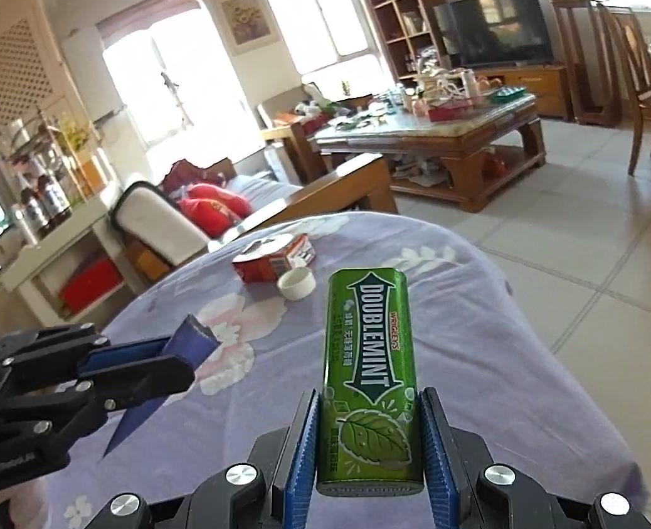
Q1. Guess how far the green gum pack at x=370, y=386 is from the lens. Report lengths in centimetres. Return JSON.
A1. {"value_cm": 11.5}

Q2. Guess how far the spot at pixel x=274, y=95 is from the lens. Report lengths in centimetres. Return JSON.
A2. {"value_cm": 366.6}

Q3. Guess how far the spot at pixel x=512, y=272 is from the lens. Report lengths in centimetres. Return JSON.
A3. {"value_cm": 138.2}

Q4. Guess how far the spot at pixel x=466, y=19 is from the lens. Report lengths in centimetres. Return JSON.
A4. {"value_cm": 305.5}

